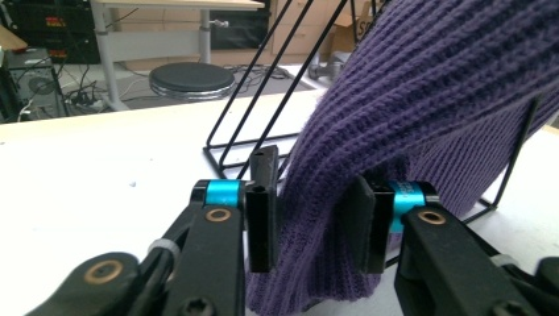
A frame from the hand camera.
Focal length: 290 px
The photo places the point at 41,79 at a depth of 124.1 centimetres.
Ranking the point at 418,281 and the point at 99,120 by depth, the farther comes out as the point at 99,120.
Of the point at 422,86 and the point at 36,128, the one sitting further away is the point at 36,128.
